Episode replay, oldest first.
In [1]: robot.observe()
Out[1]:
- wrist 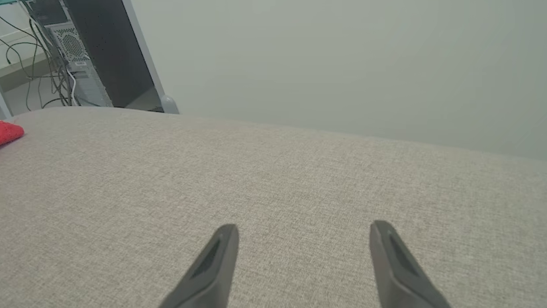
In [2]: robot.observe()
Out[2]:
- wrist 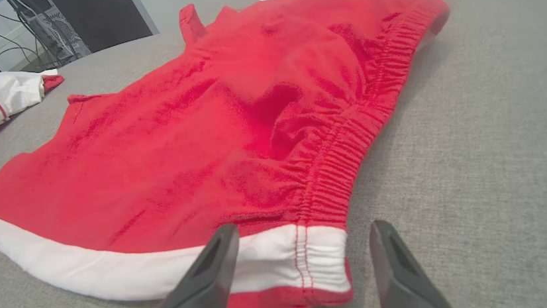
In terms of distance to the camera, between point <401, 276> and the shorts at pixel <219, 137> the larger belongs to the shorts at pixel <219, 137>.
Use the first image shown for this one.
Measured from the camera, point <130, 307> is 16.2 cm away.
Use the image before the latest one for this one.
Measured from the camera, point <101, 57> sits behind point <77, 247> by 93.9 cm.
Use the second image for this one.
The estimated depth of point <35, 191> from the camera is 23.9 cm.
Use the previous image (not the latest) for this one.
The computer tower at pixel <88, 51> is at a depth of 109.1 cm.
